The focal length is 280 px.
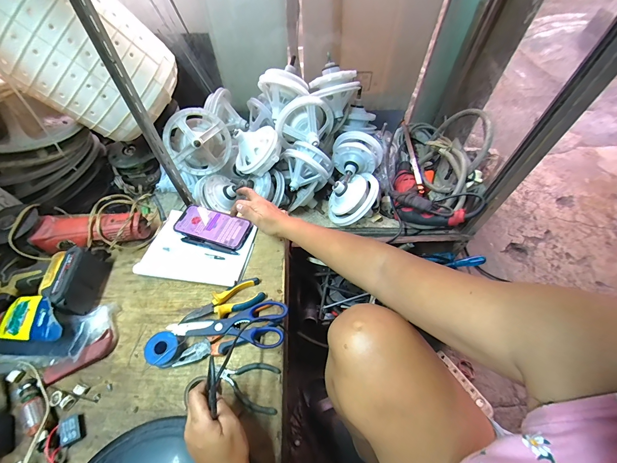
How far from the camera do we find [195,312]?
20.56 inches

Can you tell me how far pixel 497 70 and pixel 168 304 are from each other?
905 millimetres

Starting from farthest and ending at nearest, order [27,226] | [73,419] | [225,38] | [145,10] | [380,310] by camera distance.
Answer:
[225,38] → [145,10] → [27,226] → [73,419] → [380,310]

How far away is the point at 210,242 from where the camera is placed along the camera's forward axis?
610 millimetres

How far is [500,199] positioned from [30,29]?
3.252ft

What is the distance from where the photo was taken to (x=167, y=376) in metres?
0.482

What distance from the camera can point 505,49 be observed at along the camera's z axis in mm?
661

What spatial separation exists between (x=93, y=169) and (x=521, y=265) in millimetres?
1382

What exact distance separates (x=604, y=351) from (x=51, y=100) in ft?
3.022

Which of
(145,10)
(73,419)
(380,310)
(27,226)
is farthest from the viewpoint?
(145,10)

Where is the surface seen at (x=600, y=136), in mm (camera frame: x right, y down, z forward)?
(1534, -499, 1491)

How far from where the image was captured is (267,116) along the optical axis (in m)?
0.822

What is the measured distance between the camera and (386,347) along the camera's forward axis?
1.096ft

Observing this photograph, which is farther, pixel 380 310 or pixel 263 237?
pixel 263 237

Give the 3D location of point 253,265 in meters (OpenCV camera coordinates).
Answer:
(-0.114, 0.072, 0.593)

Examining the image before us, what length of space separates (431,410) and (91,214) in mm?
690

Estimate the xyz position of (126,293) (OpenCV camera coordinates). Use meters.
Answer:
(-0.363, 0.123, 0.565)

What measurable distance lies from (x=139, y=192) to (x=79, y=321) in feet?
1.544

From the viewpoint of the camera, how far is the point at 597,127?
1552mm

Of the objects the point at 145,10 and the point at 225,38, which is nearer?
the point at 145,10

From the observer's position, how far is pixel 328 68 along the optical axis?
771 millimetres

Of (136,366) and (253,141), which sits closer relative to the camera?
(136,366)

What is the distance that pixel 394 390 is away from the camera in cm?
32.6
